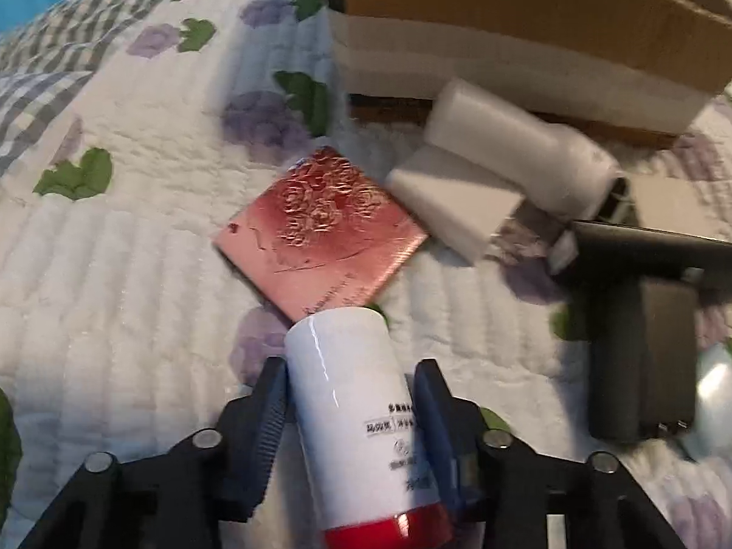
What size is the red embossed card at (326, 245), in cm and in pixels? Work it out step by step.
Physical size ≈ 6.7 cm
Edge pixels: (270, 186), (376, 297)
Apparent size = √((376 − 270)² + (297 − 186)²) = 153 px
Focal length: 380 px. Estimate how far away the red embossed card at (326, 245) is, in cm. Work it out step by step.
Depth = focal length × physical size / apparent size = 380 × 6.7 / 153 = 16.6 cm
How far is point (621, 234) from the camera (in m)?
0.12
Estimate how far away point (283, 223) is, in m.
0.16
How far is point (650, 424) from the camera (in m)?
0.10
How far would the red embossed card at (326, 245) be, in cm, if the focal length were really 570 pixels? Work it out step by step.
Depth = focal length × physical size / apparent size = 570 × 6.7 / 153 = 25.0 cm
